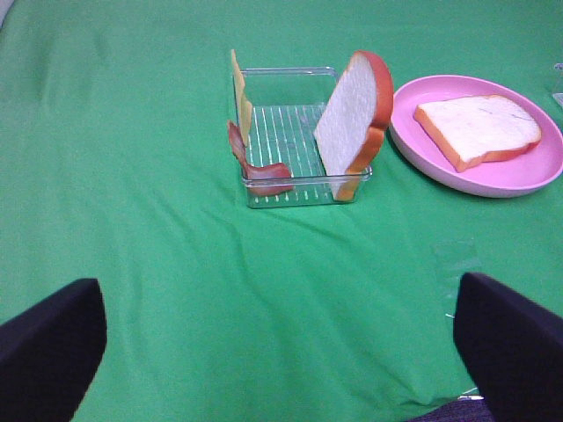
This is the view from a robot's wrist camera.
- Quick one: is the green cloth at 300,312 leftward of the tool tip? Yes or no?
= No.
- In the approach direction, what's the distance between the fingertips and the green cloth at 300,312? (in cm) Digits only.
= 22.3
